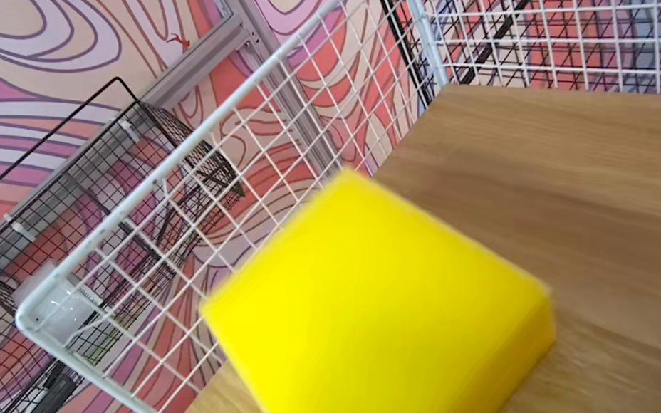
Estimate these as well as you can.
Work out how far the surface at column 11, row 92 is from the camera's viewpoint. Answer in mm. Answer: 539 mm
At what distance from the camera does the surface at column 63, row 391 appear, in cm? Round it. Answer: 50 cm
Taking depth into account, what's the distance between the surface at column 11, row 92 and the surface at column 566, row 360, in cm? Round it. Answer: 60 cm
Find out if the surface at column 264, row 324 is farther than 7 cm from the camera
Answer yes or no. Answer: yes
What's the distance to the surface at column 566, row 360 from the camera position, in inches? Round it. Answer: 5 in
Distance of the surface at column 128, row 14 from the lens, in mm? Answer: 600 mm
